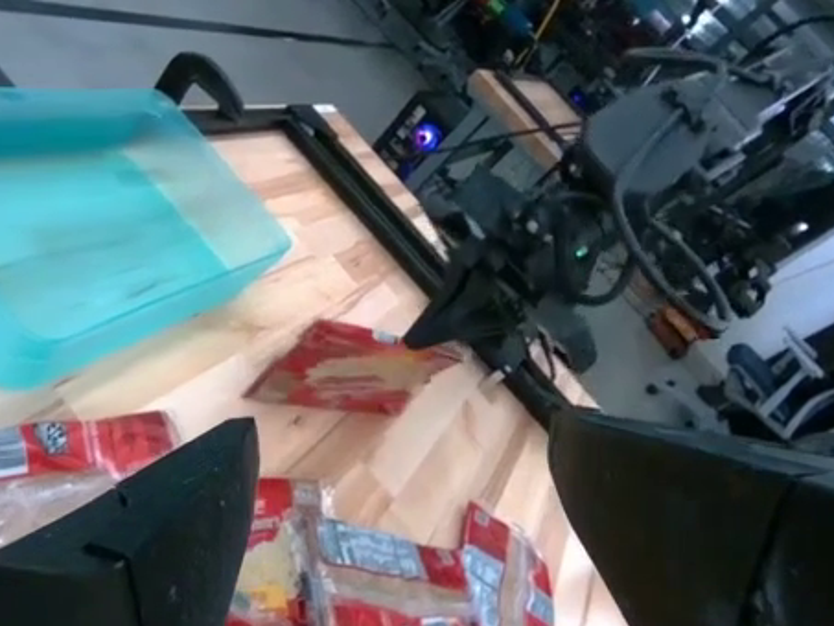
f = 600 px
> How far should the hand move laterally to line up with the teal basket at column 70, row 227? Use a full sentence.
The lateral shift required before the jaws line up with the teal basket at column 70, row 227 is 22.5 cm left.
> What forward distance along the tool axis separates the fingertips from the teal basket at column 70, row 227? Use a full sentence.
The gripper's remaining advance to be level with the teal basket at column 70, row 227 is 36.4 cm.
